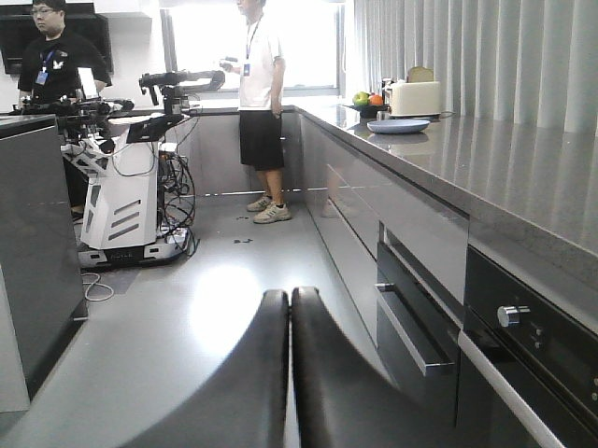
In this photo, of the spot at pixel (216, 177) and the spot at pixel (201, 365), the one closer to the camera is the spot at pixel (201, 365).
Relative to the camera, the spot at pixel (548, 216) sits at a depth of 2.1 feet.
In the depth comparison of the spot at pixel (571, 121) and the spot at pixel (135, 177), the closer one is the spot at pixel (571, 121).
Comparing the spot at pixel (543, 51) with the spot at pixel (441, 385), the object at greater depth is the spot at pixel (543, 51).
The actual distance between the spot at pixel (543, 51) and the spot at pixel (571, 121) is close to 0.8 feet.
